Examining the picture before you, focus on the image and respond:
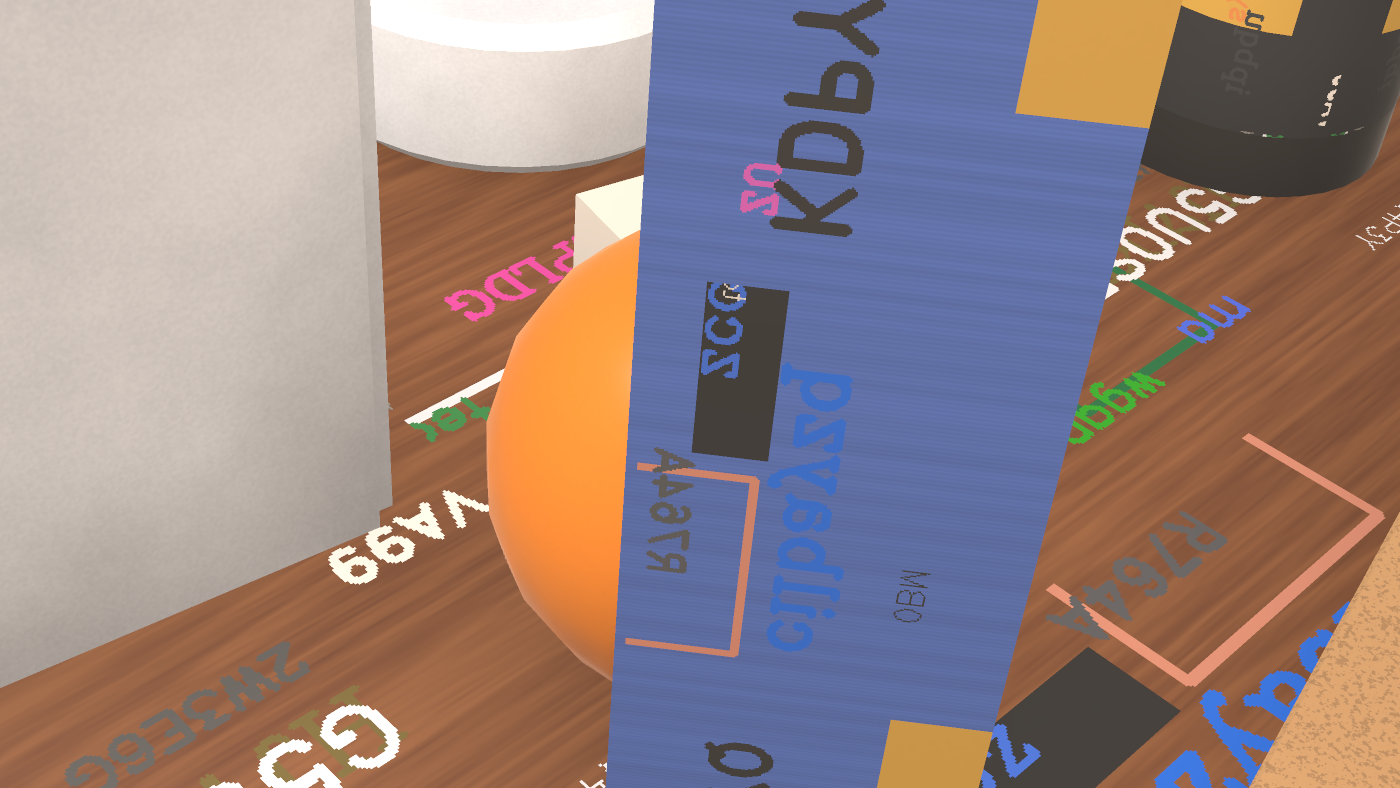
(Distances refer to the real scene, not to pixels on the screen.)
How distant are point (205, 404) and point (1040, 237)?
15.9 centimetres

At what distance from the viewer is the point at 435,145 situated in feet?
1.275

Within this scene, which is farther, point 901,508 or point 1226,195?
point 1226,195

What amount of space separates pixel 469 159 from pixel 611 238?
3.06 inches

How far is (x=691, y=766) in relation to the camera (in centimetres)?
19.5

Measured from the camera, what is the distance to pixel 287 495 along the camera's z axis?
0.293 meters

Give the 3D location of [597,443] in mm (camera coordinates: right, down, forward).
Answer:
(-13, 6, 246)

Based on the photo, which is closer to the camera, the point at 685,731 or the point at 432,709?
the point at 685,731

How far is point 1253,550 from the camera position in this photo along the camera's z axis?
322mm

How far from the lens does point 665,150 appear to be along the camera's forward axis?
0.148 metres

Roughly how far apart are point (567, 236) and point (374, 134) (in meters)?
0.112

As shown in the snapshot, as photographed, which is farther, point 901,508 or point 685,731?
point 685,731

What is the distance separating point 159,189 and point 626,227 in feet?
0.312

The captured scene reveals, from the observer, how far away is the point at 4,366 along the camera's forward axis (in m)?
0.248

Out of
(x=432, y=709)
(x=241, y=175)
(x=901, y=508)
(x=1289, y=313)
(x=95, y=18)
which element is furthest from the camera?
(x=1289, y=313)

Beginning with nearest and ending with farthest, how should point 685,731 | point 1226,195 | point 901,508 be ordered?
point 901,508 → point 685,731 → point 1226,195

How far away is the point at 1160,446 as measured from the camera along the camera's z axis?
0.341 metres

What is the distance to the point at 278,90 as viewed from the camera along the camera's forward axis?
250 mm

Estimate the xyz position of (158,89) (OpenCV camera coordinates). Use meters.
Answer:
(-0.069, -0.039, 0.239)

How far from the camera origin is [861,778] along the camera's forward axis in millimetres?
193

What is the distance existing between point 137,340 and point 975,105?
153 millimetres

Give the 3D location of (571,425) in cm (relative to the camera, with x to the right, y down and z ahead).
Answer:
(-1.7, 0.4, 24.9)
